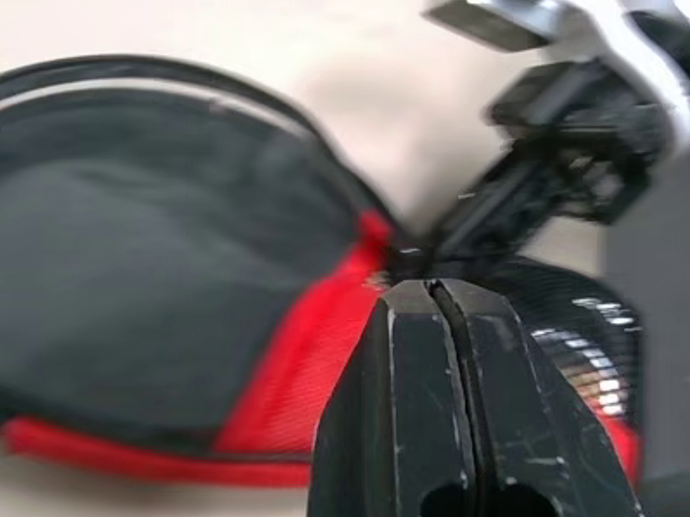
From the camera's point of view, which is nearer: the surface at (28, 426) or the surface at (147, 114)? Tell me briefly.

The nearer one is the surface at (28, 426).

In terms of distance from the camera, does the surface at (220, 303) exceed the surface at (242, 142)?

No

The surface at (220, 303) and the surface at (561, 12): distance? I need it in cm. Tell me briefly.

Estimated: 15.3 cm.

